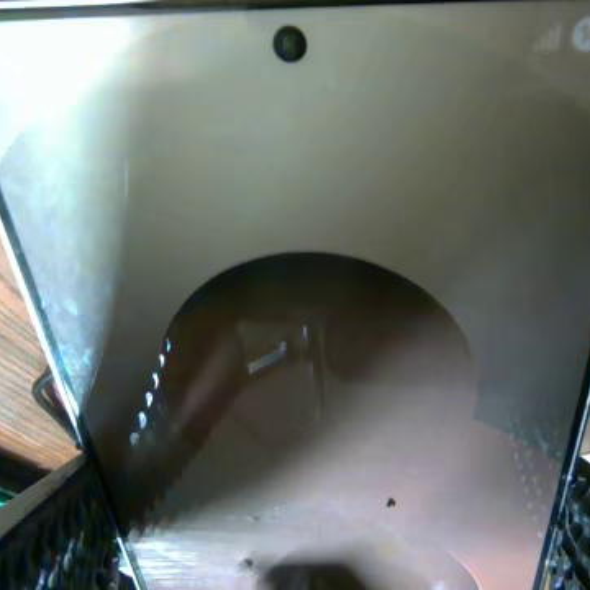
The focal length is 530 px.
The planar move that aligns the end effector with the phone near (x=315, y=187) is 0.00 meters to the left and 0.05 meters up.
